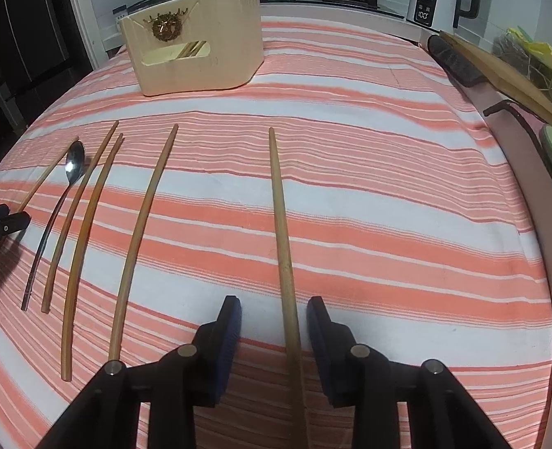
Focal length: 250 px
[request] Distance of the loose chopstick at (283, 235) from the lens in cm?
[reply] 15.3
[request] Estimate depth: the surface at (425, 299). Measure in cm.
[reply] 12.4
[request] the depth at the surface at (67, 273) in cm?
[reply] 13.9
